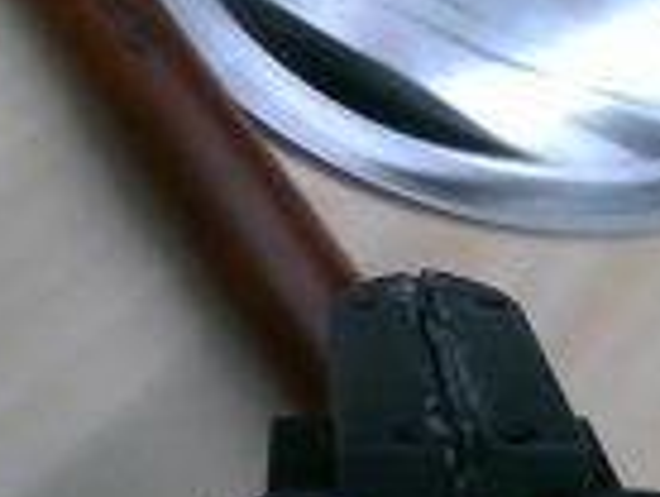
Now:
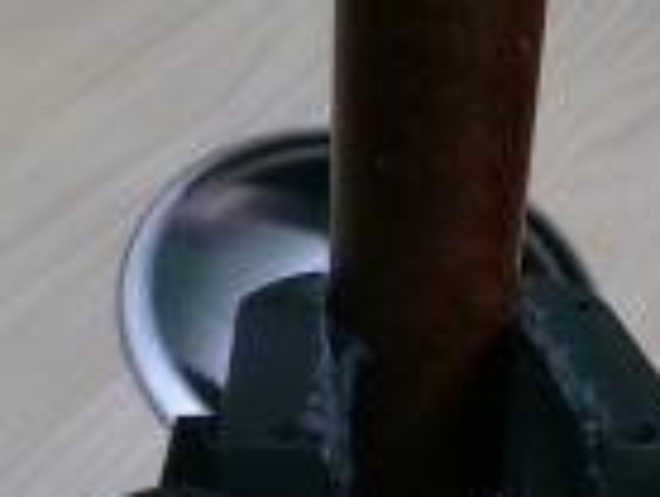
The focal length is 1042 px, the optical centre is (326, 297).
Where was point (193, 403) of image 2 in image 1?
[202, 28]
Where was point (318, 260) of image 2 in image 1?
out of view
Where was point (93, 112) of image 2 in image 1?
out of view
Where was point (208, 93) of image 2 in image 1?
out of view
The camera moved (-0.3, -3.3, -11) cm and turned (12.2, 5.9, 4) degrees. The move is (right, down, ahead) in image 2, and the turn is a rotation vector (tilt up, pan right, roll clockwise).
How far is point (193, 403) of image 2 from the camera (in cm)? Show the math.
In image 1: (202, 28)
Lens distortion: small
Without the rotation = (202, 28) rotated by (-12.2, -5.9, -4) degrees = (86, 266)
Parallax in y = 266 - 403 = -137 px
Pixels from centre = 266 - 297 = -31 px
Depth = (focal length * move down - pixels from centre * move ahead) / parallax = (1042 * (-3.3) - (-31) * (-11)) / (-137) = (-3438.6 - 341) / (-137) = -3779.6 / (-137) = 27.6 cm
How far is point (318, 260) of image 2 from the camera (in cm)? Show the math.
In image 1: out of view, so can't triangulate
Estimated depth ≈ 31.5 cm
